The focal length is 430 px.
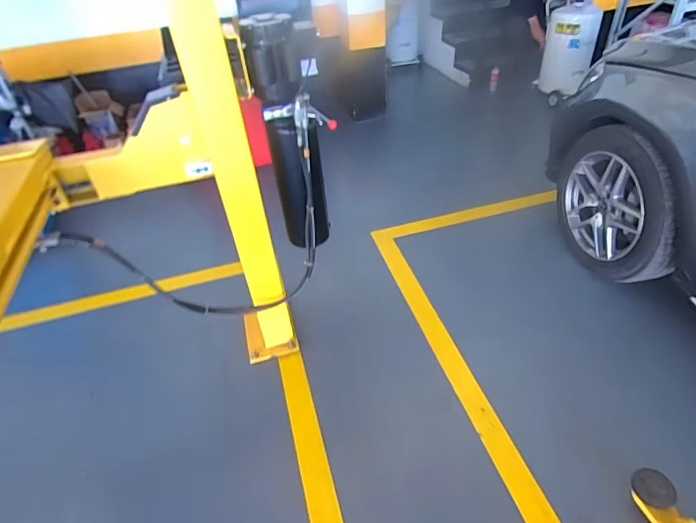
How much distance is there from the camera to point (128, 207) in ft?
6.00

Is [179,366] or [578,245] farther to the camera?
[578,245]

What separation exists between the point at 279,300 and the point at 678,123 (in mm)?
1650

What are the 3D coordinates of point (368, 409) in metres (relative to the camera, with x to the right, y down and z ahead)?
(0.087, 0.636, 1.870)

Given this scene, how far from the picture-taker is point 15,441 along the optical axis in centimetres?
140.8

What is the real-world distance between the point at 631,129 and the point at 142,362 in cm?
229.9

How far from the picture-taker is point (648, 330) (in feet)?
6.20

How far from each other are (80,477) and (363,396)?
3.666 feet

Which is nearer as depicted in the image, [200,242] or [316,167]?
[316,167]

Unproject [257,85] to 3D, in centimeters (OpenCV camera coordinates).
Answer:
(-27.8, -54.1, 133.4)

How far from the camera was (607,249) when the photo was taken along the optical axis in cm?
206.7

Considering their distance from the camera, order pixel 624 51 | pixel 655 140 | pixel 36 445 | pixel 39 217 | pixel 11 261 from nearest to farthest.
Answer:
pixel 11 261 → pixel 39 217 → pixel 36 445 → pixel 655 140 → pixel 624 51

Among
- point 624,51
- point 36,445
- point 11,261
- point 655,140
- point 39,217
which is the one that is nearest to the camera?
point 11,261

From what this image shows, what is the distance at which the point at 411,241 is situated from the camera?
2.55 meters

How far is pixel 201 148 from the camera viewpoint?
54.49 inches

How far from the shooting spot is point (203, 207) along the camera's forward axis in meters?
2.25

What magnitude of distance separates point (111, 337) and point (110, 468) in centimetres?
49.6

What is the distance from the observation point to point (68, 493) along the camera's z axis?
151.6 centimetres

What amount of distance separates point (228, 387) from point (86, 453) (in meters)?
0.58

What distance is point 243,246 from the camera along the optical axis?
163.6 cm

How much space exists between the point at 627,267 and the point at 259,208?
1.65 meters

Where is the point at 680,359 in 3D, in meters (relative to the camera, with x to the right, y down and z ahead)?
(1.338, 0.393, 1.744)
